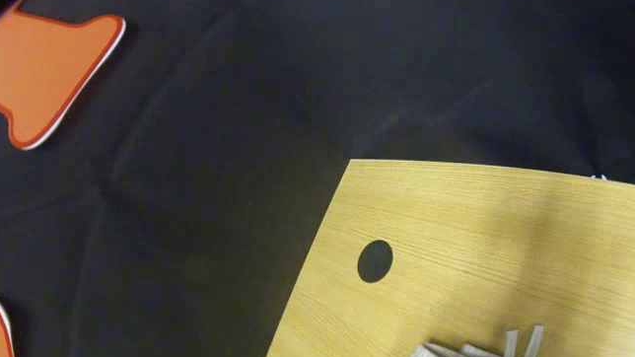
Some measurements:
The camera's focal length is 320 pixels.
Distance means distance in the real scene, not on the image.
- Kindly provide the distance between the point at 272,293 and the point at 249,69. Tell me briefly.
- Somewhere around 34.6 cm.
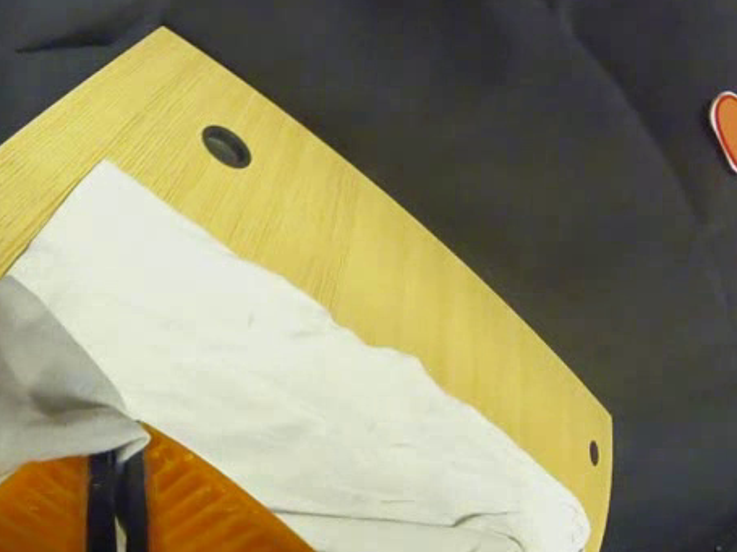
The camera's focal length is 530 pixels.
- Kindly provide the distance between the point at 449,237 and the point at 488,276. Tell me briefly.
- Somewhere around 9.7 cm.
